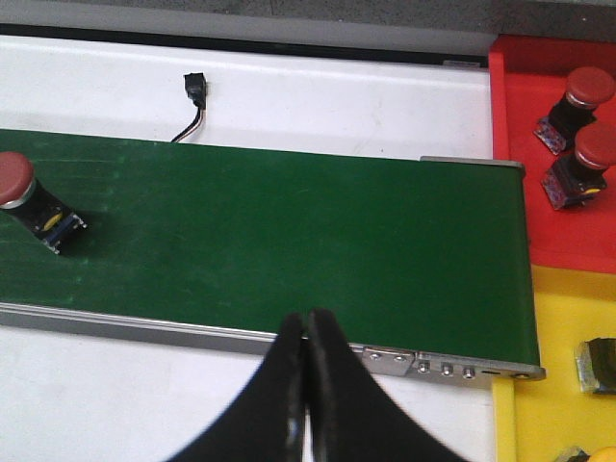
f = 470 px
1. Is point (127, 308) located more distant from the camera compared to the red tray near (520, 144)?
no
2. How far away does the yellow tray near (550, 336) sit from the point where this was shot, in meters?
0.367 m
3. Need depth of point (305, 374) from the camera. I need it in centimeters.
8.7 cm
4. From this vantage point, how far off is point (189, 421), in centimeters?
35.6 cm
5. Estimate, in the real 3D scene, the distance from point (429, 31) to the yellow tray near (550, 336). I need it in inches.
11.9 in
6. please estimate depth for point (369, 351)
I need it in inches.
12.1 in
